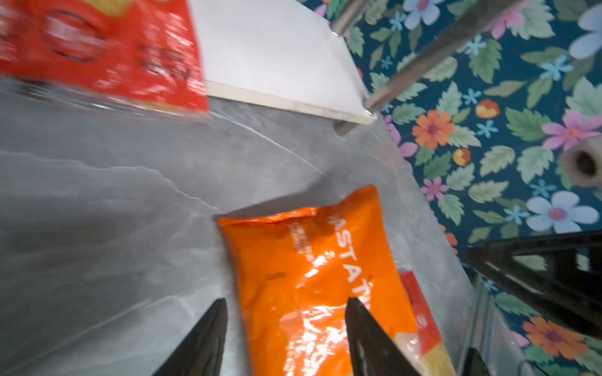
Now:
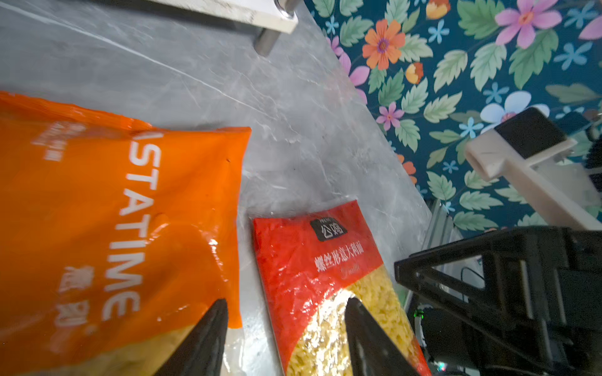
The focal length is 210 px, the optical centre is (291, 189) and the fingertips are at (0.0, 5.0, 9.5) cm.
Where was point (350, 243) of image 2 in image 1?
[417, 314]
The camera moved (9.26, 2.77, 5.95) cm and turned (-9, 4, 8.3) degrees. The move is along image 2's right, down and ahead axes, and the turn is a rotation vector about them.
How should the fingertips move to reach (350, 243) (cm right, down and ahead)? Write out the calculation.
Same point in image 1: (417, 314)
Lens distortion: small
With the camera's turn undone = (417, 314) rotated by (9, -4, -8.3) degrees = (403, 253)
Shift in x = 403 - 350 = 53 px
Pixels from centre = 403 - 291 = 112 px
Depth = (focal length × move right - pixels from centre × move ahead) / shift = (210 × 9.26 - 112 × 5.95) / 53 = (1944.6 - 666.4) / 53 = 1278.2 / 53 = 24.1 cm
Right of the camera ≈ 6.7 cm
Down from the camera ≈ 5.8 cm
Offset = (right, down, depth) - fingertips = (6.7, 5.8, 24.1) - (0.0, 5.0, 9.5) = (6.7, 0.8, 14.6) cm
If I closed now, would that point be between the fingertips? no
